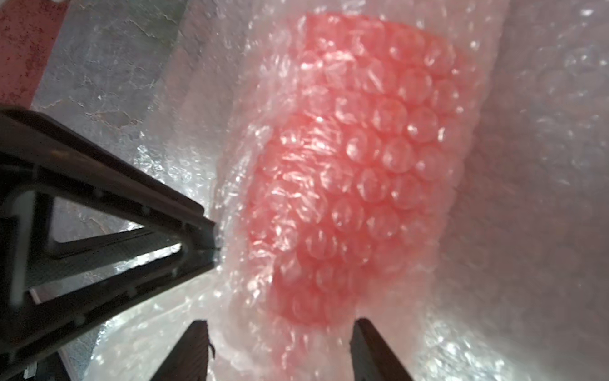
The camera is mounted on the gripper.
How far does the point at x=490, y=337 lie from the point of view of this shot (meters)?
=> 0.14m
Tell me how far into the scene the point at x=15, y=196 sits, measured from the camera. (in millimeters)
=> 69mm
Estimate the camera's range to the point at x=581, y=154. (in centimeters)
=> 13cm
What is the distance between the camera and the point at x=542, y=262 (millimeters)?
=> 139mm
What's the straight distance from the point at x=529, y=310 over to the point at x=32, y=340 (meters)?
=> 0.18m
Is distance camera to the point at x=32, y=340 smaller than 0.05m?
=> nope
